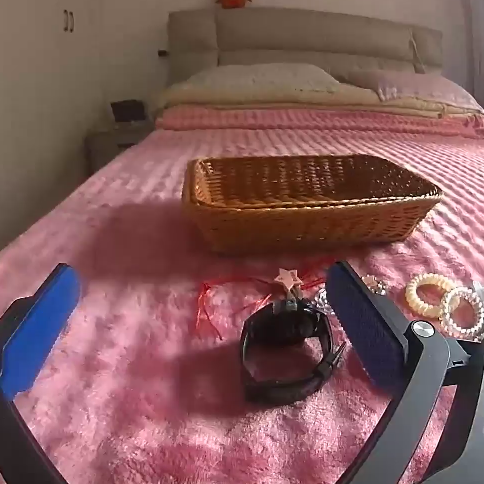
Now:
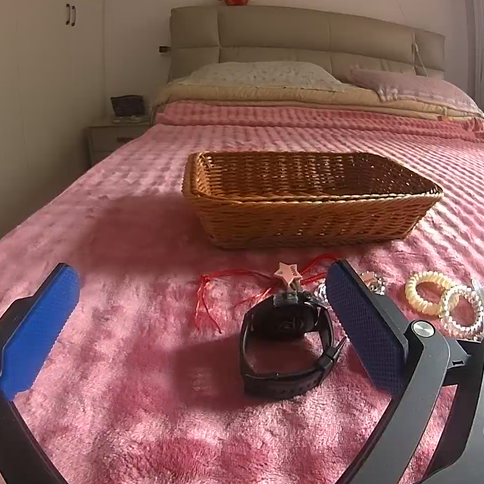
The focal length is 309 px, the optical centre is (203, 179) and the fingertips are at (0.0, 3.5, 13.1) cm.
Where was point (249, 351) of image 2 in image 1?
[250, 358]
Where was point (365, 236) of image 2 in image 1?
[365, 239]
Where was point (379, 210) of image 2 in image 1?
[378, 214]
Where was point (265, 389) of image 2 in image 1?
[265, 395]
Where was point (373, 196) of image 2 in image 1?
[372, 200]
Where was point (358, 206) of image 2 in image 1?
[357, 210]
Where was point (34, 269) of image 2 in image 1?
[37, 278]
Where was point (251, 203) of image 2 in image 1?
[250, 210]
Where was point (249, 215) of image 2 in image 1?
[248, 222]
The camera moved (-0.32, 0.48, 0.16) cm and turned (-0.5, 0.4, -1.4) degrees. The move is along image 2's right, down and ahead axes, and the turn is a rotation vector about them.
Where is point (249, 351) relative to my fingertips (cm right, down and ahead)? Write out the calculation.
In image 1: (250, 358)
Lens distortion: too large to triangulate
Depth by eye ≈ 17.8 cm
Right of the camera ≈ 3.0 cm
Down from the camera ≈ 11.3 cm
Offset = (right, down, depth) - fingertips = (3.0, 11.3, 17.8) - (0.0, 3.5, 13.1) = (3.0, 7.8, 4.7) cm
Is that point where the fingertips would close? no
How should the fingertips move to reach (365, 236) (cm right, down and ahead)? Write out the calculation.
In image 1: (365, 239)
Lens distortion: too large to triangulate
Depth by eye ≈ 29.0 cm
Right of the camera ≈ 17.0 cm
Down from the camera ≈ 6.0 cm
Offset = (right, down, depth) - fingertips = (17.0, 6.0, 29.0) - (0.0, 3.5, 13.1) = (17.0, 2.5, 15.9) cm
Is that point where the fingertips would close? no
